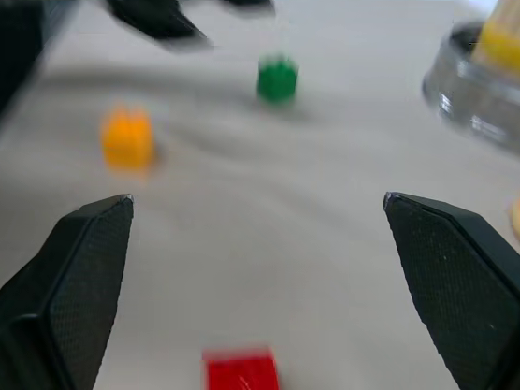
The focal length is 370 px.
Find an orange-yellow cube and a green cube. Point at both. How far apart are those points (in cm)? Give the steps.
Orange-yellow cube: pixel (128, 137), depth ≈ 28.0 cm
Green cube: pixel (278, 72), depth ≈ 37.2 cm
Gap in the image plane ≈ 14.6 cm
Depth gap = 37.2 - 28.0 = 9.2 cm
Total distance = √(gap in the image plane² + depth gap²) = √(14.6² + 9.2²) = 17.3 cm
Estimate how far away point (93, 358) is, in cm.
7.2
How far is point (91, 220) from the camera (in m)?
0.075
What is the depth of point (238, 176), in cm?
29.5
